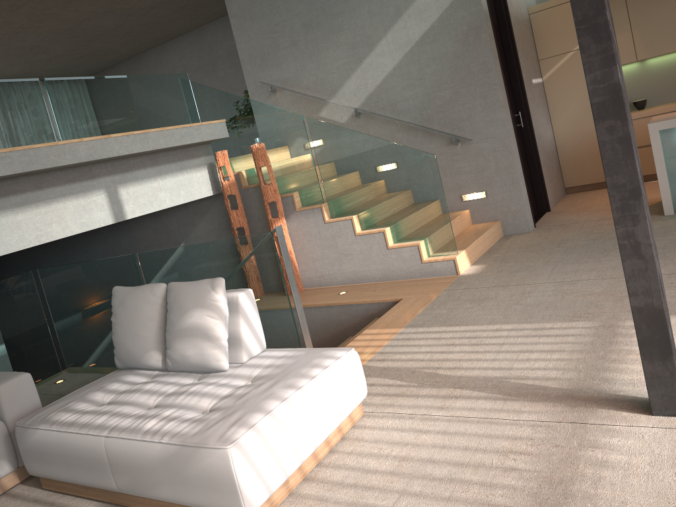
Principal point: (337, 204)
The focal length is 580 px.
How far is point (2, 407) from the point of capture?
10.5 feet

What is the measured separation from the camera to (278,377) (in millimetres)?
2797

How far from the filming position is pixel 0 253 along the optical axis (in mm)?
4477

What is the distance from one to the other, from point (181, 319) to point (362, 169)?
2.89 m

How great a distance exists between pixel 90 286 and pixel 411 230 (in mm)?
2876

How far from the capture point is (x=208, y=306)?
123 inches

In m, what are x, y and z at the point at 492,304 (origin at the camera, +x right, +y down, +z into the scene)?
(1.14, 0.74, 4.30)

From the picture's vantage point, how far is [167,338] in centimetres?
328

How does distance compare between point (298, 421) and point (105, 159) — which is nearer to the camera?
point (298, 421)

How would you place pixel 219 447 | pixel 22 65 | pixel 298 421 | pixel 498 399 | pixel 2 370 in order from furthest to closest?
1. pixel 22 65
2. pixel 2 370
3. pixel 498 399
4. pixel 298 421
5. pixel 219 447

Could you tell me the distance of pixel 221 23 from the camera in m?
11.2

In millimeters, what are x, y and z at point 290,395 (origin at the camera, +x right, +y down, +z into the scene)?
(-208, 839, 2569)

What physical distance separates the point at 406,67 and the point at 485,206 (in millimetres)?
1815

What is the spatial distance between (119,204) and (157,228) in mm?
1901

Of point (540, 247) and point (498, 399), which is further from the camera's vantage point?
point (540, 247)

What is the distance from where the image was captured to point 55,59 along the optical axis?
1130 centimetres

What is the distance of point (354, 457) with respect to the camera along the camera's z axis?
268 centimetres

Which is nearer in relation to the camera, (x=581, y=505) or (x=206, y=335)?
(x=581, y=505)

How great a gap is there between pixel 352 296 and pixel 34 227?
9.12 ft

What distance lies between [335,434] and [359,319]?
2.50 meters

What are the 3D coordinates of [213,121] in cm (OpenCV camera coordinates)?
(-132, -88, 619)

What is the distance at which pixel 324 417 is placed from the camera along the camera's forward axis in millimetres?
2700

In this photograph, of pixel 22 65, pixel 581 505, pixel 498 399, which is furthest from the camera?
pixel 22 65
